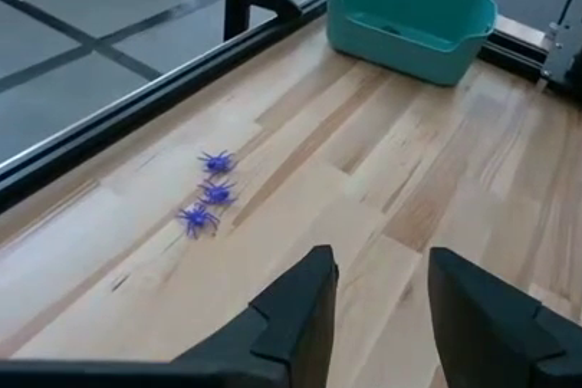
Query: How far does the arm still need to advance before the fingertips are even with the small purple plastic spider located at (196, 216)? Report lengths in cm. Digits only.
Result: 23.8
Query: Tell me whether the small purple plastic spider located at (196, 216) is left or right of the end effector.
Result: left
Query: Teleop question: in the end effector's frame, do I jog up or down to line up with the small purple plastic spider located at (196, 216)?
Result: down
